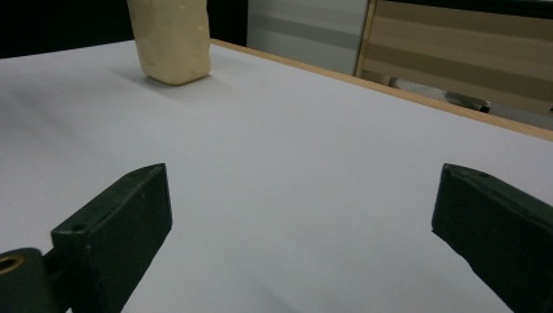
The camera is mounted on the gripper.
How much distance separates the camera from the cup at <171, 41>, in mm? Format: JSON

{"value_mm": 358}

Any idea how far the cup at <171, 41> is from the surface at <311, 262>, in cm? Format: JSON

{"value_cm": 32.0}

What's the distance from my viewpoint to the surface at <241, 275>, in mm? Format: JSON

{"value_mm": 164}

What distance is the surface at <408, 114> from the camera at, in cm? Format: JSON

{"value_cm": 36.0}

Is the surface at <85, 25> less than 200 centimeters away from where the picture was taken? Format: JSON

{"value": true}

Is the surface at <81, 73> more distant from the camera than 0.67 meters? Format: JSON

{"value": false}

